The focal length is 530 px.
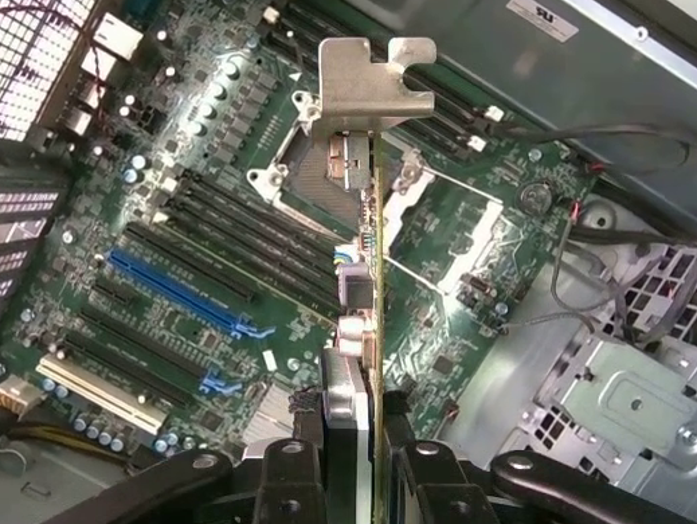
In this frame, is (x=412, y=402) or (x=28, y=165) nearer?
(x=28, y=165)

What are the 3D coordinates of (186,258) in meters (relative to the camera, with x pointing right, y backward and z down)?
(-0.102, -0.326, -0.002)

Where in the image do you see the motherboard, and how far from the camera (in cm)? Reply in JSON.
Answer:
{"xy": [202, 233], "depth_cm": 32.7}

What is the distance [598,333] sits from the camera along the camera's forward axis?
0.290 metres

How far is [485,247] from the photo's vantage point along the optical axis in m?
0.292

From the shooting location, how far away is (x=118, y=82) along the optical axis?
0.305 m

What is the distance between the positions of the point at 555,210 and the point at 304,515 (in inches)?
12.13

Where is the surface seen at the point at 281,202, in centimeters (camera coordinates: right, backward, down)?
(-4.2, -33.0, -3.7)

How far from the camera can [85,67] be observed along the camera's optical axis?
286 millimetres

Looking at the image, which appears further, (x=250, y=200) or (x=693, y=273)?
(x=250, y=200)

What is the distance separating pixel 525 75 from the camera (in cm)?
28.7

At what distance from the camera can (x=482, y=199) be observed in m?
0.342

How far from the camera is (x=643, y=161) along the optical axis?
301 millimetres

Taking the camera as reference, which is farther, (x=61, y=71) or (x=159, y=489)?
(x=61, y=71)

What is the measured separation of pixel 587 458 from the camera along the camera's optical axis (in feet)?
1.047

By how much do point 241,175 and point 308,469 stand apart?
253 mm

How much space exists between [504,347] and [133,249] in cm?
25.6

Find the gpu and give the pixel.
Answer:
(372, 258)

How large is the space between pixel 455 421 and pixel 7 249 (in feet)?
1.005
